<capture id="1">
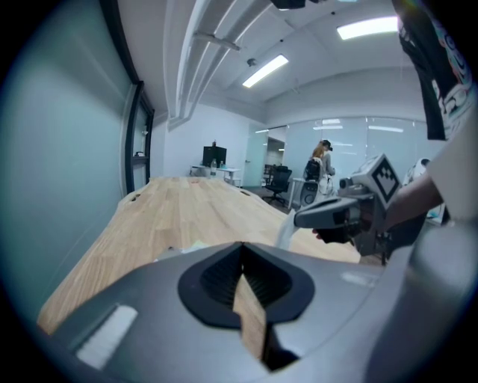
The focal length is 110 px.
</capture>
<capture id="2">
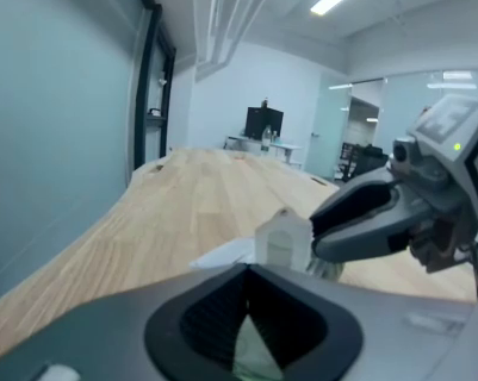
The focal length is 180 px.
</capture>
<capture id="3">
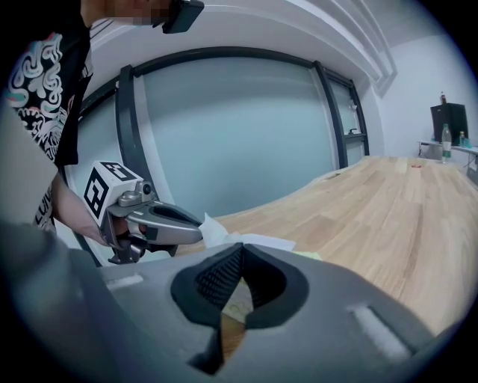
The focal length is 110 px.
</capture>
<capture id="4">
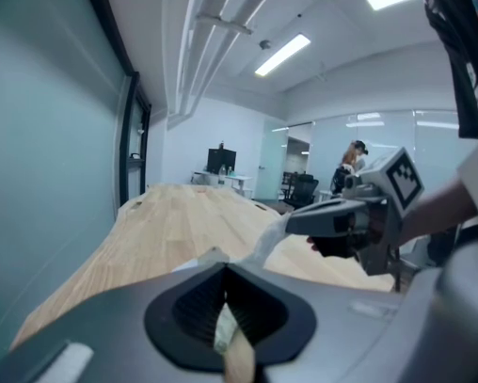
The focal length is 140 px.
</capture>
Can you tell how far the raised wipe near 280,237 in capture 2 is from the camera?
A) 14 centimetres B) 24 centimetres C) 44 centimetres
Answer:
A
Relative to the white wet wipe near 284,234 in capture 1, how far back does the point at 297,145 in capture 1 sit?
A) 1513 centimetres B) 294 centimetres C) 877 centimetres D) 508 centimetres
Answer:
B
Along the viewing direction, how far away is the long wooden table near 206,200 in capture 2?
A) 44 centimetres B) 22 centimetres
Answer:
A
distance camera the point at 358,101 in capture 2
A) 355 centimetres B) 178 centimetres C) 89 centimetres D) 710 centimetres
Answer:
A
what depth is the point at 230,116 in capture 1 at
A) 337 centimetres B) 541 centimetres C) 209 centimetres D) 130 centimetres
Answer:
A
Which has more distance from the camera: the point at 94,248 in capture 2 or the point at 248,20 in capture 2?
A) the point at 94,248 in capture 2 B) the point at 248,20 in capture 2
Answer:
B
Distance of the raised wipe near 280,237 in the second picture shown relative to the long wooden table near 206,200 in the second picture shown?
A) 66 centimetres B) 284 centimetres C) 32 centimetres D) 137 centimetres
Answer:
C
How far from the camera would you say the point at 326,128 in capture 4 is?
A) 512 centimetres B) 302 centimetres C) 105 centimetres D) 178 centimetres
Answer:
B
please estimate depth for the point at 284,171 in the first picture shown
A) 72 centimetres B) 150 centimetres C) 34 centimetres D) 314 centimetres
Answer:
D
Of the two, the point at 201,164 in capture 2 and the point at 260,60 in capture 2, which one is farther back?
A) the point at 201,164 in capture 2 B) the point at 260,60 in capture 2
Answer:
B
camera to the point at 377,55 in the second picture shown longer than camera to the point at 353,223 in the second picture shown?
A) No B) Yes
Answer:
B
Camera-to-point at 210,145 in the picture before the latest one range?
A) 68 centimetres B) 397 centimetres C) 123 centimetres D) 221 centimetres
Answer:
A
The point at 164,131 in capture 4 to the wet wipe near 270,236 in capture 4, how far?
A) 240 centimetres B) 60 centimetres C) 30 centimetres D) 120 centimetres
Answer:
A
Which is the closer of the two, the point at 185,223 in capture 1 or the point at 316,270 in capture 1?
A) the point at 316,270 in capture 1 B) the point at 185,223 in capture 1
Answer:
A
